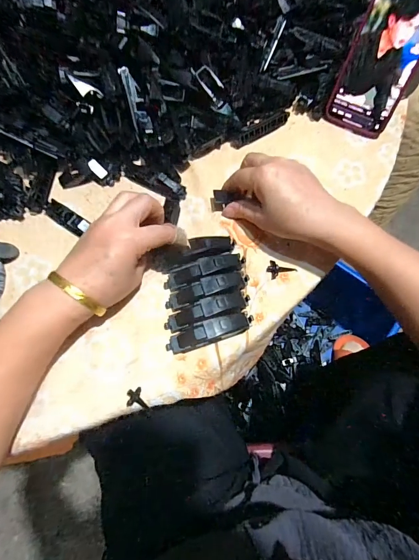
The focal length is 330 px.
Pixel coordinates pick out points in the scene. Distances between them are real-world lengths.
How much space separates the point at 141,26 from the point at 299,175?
23.4 centimetres

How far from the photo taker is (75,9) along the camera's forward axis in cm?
33.9

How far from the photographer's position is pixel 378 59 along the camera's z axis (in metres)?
0.35

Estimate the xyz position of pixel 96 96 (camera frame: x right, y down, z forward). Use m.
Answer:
(-0.118, -0.194, 0.354)

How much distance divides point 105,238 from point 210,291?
0.336 feet

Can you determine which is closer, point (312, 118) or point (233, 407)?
point (312, 118)

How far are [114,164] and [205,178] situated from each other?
0.336ft

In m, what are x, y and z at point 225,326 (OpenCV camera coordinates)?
(0.015, 0.042, 0.296)

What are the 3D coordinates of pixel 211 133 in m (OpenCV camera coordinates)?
(0.003, -0.166, 0.372)

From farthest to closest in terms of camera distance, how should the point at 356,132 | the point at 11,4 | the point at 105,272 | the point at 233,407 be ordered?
the point at 233,407 > the point at 356,132 > the point at 11,4 > the point at 105,272

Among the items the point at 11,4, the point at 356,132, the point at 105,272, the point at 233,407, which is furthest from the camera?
the point at 233,407

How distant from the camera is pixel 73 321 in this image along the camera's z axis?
0.28m

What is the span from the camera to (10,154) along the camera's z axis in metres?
0.36

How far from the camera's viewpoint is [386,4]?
32.8 cm

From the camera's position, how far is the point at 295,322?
1061 mm

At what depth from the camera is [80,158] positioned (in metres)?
0.37

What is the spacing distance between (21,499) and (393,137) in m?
1.19

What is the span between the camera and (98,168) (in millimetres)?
371

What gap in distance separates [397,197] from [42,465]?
4.359 feet

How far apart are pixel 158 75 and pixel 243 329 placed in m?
0.28

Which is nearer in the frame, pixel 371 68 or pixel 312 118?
pixel 371 68

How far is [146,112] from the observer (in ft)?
1.21

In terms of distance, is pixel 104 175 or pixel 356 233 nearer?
pixel 356 233
